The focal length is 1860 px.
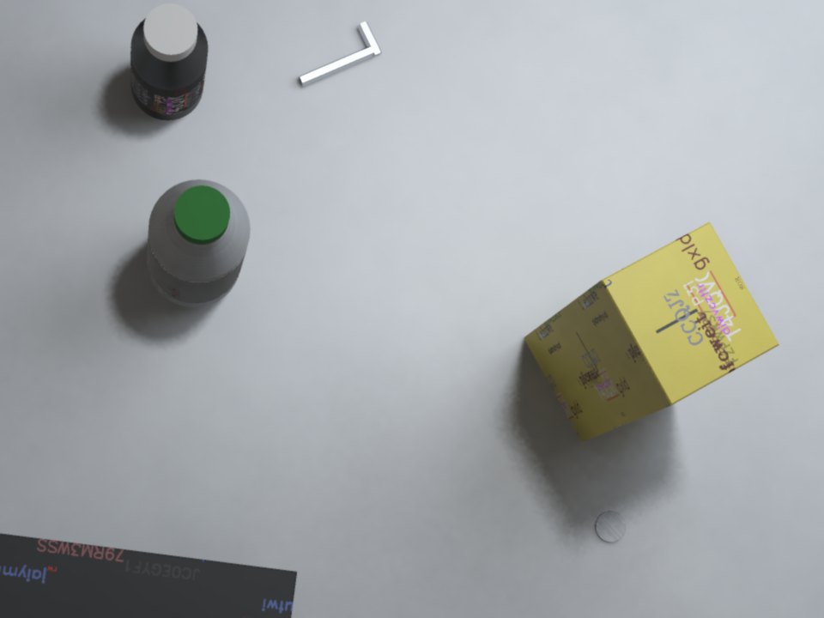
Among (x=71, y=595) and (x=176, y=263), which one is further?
(x=176, y=263)

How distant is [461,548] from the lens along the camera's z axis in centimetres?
113.2

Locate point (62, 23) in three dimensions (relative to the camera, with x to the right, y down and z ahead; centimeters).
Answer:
(-21.6, -17.6, 115.0)

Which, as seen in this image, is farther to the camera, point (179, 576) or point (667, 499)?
point (667, 499)

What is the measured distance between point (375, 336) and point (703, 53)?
0.29m

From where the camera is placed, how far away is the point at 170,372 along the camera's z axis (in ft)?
3.69

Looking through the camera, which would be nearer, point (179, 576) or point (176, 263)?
point (179, 576)

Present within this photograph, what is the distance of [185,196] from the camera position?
1.00m

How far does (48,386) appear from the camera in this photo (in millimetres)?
1112

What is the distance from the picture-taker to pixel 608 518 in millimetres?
1146

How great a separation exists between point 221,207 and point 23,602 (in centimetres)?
24.0

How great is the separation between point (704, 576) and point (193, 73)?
0.44 metres

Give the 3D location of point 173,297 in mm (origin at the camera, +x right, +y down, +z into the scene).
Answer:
(-142, -7, 1113)

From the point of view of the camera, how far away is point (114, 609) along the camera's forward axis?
90.0cm

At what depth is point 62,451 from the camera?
110.6 centimetres

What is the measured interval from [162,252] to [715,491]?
1.247ft

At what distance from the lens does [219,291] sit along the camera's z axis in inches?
43.24
